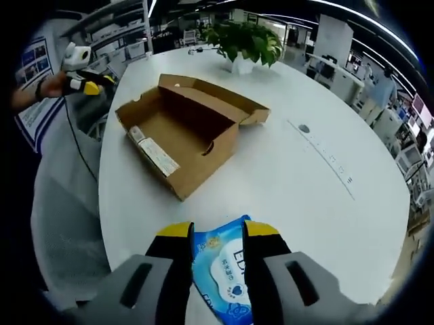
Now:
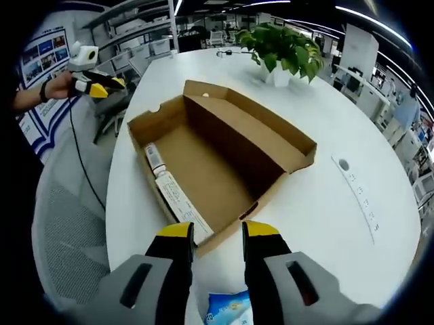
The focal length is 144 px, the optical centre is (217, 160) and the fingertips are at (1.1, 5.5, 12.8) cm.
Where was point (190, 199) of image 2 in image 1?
[166, 151]
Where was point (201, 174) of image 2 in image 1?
[176, 142]
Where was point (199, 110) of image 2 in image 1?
[172, 96]
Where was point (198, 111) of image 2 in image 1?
[171, 97]
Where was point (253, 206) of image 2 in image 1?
[211, 146]
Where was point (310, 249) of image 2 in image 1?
[280, 198]
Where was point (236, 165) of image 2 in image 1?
[203, 132]
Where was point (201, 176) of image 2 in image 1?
[176, 144]
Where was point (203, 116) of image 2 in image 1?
[175, 101]
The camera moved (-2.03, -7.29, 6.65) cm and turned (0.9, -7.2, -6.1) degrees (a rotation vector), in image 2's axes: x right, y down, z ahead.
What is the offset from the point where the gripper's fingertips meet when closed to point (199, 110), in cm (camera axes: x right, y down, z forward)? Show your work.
Match in image 1: (172, 96)
Lens distortion: too large to triangulate
Depth by eye ≈ 29.2 cm
Right of the camera ≈ -4.0 cm
Down from the camera ≈ -10.7 cm
Offset = (right, down, depth) - fingertips = (-4.0, -10.7, 29.2) - (1.1, 5.5, 12.8) = (-5.1, -16.2, 16.4) cm
Between the fingers? no
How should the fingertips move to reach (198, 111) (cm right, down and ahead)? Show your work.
Match in image 1: (171, 97)
Lens distortion: too large to triangulate
Depth by eye ≈ 29.7 cm
Right of the camera ≈ -4.2 cm
Down from the camera ≈ -10.7 cm
Offset = (right, down, depth) - fingertips = (-4.2, -10.7, 29.7) - (1.1, 5.5, 12.8) = (-5.3, -16.2, 16.9) cm
Between the fingers? no
